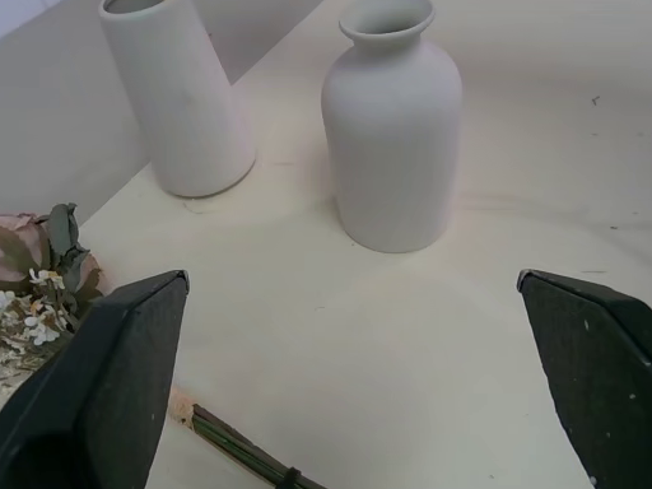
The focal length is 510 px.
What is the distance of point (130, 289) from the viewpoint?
87 mm

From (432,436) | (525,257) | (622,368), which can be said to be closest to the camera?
(622,368)

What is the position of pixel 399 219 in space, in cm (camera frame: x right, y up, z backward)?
(4.3, 1.5, -30.1)

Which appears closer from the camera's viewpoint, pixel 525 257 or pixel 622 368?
pixel 622 368

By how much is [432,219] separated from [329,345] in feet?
0.32

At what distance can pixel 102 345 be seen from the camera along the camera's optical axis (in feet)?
0.22

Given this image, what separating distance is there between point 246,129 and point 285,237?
3.73 inches

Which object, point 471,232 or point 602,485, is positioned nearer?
point 602,485

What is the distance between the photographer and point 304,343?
0.29 meters

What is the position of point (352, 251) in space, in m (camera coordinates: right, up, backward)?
(0.017, -0.005, -0.331)

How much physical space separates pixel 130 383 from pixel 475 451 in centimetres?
21.1

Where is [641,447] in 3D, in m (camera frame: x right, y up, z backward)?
(0.043, -0.028, -0.069)

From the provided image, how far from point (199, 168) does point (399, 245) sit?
0.15 m

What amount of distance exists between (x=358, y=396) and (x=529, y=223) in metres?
0.16

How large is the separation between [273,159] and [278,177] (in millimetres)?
23

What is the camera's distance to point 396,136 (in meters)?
0.26

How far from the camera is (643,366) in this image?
0.222 feet

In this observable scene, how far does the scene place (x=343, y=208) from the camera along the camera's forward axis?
320 millimetres

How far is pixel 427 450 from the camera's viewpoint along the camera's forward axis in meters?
0.24

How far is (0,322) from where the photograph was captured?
250 mm

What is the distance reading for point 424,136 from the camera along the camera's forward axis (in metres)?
0.26

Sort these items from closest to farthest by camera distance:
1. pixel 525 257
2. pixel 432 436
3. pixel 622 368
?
pixel 622 368 → pixel 432 436 → pixel 525 257

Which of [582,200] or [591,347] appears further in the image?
[582,200]
